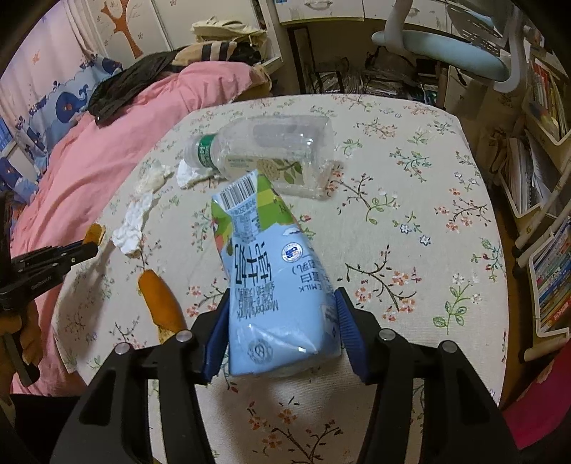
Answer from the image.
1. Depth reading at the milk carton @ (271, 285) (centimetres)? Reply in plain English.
It's 10 cm away.
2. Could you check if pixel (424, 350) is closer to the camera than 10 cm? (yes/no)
Yes
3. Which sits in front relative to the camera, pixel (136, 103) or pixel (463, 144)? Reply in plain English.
Looks like pixel (463, 144).
